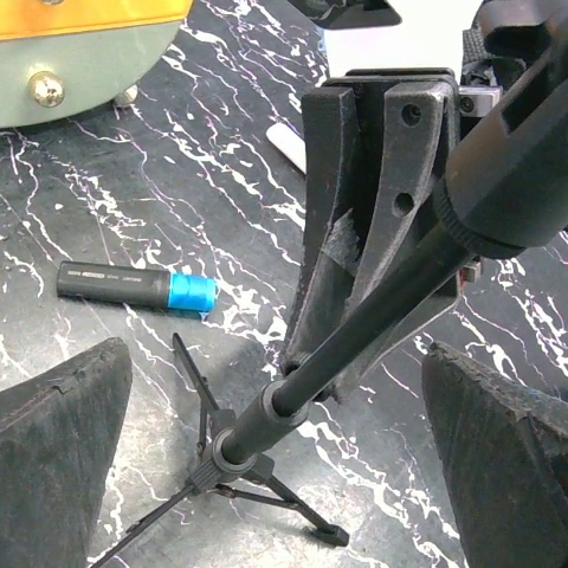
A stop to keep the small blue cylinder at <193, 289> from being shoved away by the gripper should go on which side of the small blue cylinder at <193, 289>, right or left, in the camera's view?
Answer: left
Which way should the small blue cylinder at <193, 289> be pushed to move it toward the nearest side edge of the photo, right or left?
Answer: left
